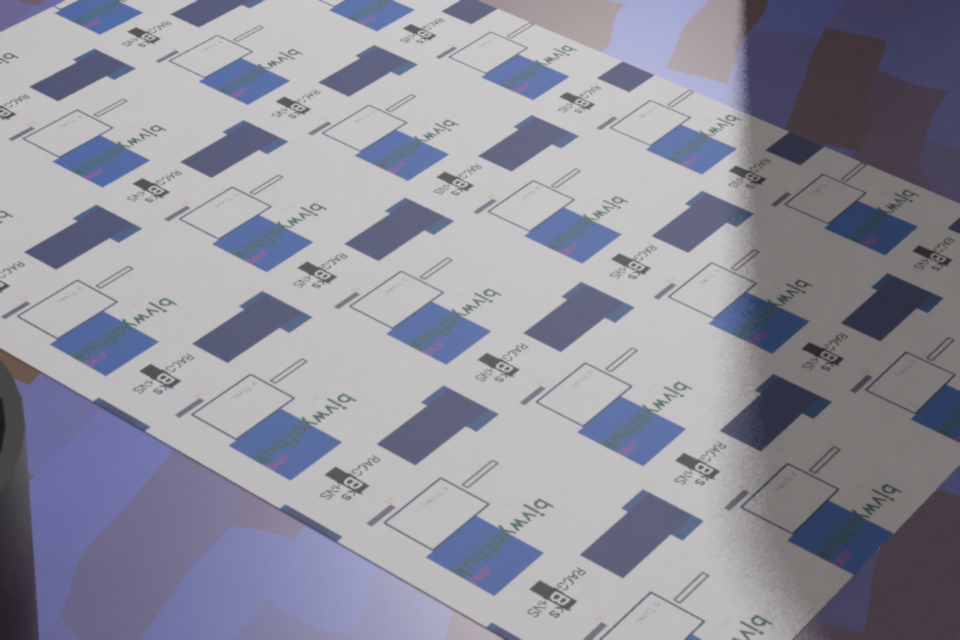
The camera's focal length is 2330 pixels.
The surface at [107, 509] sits 49.6 centimetres from the camera.
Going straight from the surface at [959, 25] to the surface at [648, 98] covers 11.0 centimetres.
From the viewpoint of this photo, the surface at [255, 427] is 52.1 centimetres away.
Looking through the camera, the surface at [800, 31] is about 68.5 centimetres away.
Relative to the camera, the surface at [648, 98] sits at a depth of 64.8 centimetres.
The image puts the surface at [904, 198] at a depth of 61.5 centimetres.
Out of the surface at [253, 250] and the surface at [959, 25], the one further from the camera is the surface at [959, 25].
